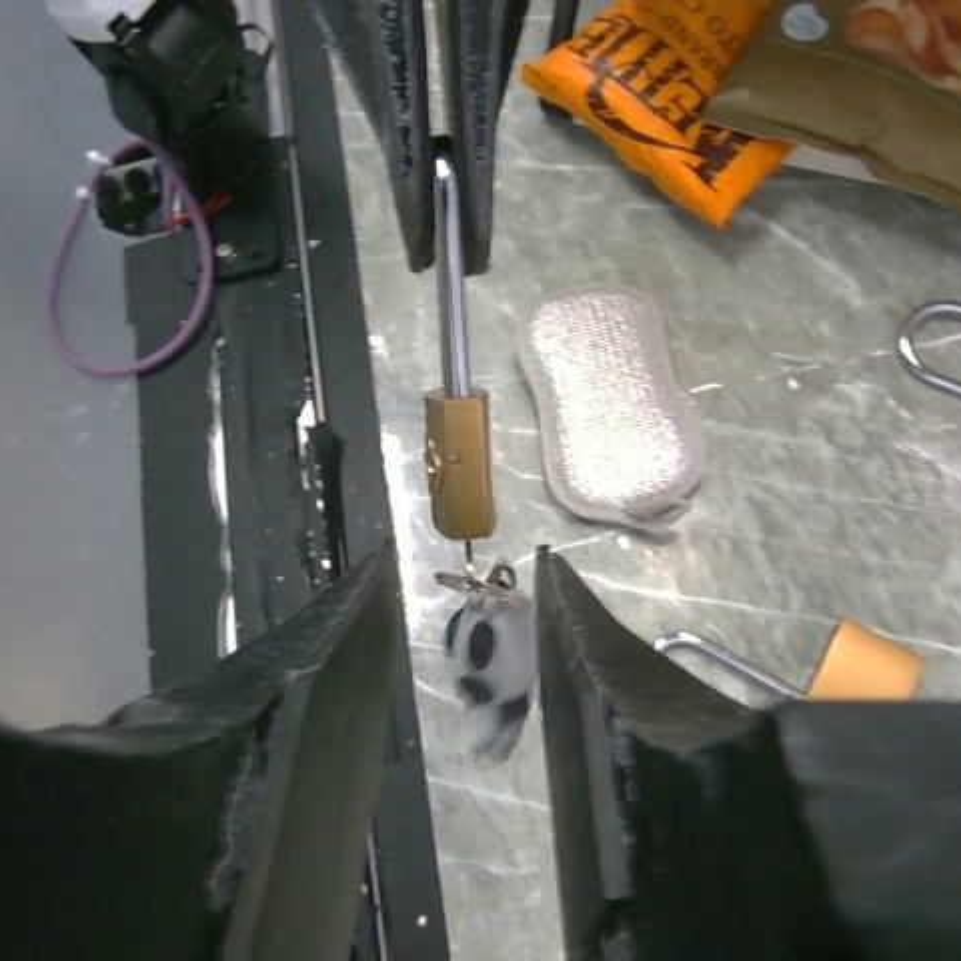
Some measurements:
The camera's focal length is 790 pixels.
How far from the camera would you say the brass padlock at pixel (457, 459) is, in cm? 14.3 cm
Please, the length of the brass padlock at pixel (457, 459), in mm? 26 mm
